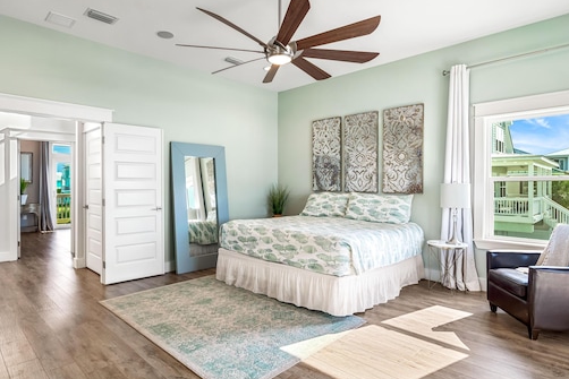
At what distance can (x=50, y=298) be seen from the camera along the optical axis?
3849mm

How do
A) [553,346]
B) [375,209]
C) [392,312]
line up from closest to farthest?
[553,346] → [392,312] → [375,209]

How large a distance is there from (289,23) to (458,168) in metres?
3.05

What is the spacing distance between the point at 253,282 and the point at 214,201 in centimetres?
193

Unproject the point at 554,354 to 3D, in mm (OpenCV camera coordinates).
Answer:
(2106, 1291, 2765)

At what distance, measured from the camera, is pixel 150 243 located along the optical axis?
487cm

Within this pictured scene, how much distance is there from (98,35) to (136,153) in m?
1.55

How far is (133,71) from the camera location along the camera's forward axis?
4.71 m

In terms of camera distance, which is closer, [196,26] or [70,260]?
[196,26]

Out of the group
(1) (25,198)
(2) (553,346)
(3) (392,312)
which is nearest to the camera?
(2) (553,346)

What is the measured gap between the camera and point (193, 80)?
5.42 metres

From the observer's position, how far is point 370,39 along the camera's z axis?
14.1 feet

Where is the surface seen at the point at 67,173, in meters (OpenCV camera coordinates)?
(-6.97, -0.51, 10.66)

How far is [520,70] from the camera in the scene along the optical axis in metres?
4.07

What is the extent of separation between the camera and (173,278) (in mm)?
4790

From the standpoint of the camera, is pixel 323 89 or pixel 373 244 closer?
pixel 373 244

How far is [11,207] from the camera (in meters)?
5.82

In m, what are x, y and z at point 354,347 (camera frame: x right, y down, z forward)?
(0.57, 1.30, 2.84)

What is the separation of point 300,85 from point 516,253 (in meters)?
4.29

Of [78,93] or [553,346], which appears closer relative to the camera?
[553,346]

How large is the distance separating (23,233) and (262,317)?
28.1 feet

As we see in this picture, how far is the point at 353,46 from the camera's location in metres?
4.54

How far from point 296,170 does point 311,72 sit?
3.07m
